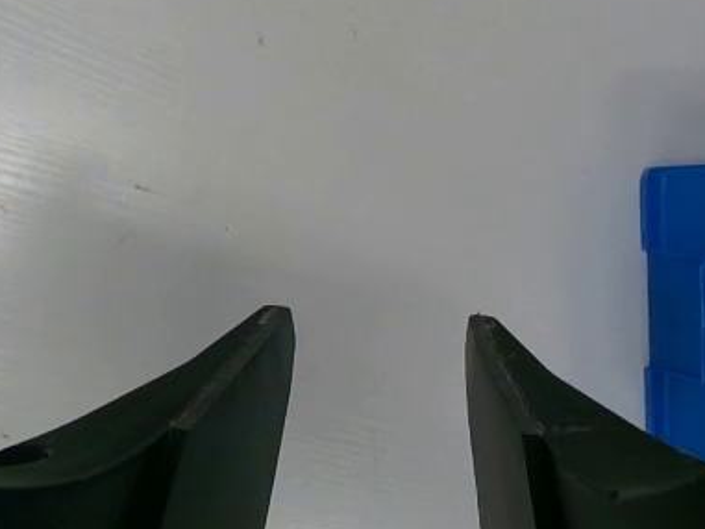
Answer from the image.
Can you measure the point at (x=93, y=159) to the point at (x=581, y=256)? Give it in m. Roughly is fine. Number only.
0.29
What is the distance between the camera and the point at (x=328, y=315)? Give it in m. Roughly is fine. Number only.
0.40
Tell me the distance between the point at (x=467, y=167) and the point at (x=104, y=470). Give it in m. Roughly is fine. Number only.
0.37
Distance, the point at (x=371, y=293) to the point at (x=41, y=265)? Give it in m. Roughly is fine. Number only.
0.17
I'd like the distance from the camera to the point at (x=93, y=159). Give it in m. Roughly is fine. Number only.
0.35
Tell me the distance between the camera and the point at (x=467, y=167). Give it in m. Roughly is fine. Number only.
0.42
